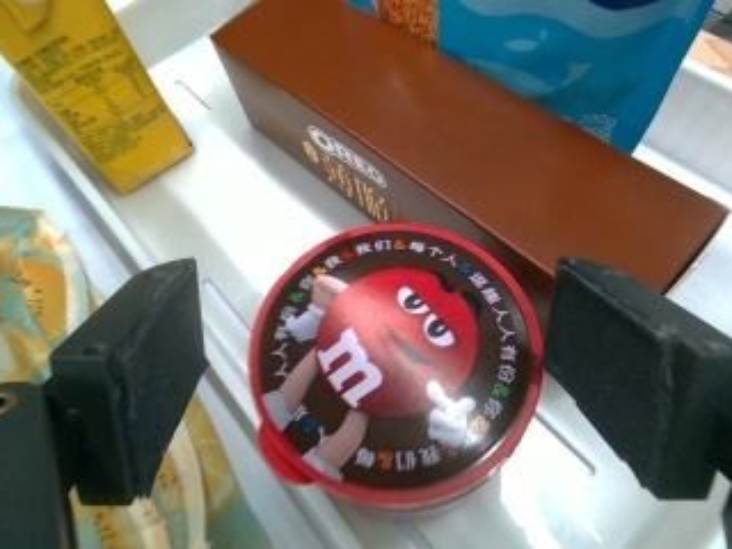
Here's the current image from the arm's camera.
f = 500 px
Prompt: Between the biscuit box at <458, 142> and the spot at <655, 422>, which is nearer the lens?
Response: The spot at <655, 422>.

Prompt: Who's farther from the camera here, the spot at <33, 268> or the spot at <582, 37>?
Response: The spot at <33, 268>.

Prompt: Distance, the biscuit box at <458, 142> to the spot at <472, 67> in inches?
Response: 1.5 inches.

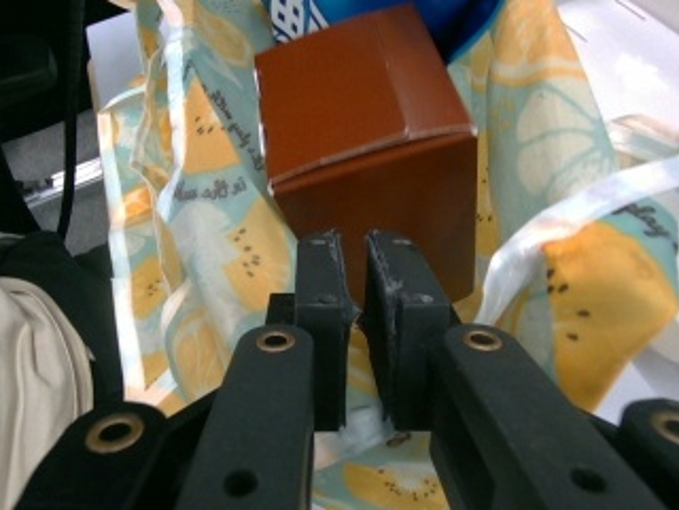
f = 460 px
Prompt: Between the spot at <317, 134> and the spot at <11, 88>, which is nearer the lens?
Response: The spot at <317, 134>.

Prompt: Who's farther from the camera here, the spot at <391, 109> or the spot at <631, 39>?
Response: The spot at <631, 39>.

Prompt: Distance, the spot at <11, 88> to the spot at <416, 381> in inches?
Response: 18.8 inches.

